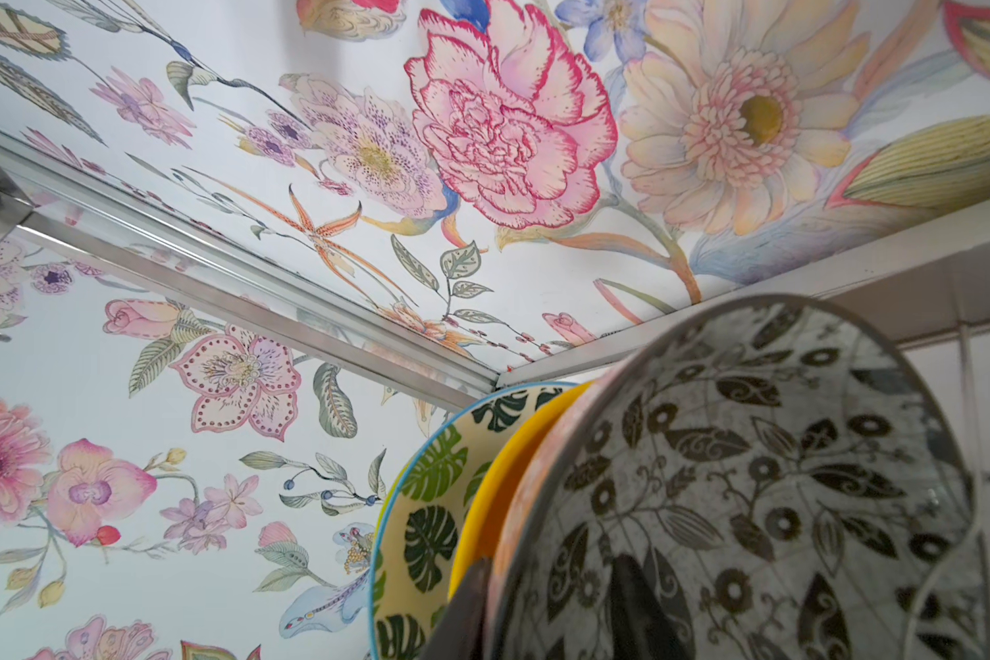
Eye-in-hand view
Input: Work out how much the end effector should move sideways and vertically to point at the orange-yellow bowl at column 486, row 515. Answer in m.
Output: Left: 0.013 meters, then up: 0.006 meters.
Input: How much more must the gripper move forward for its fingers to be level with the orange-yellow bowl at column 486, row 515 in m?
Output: 0.012 meters.
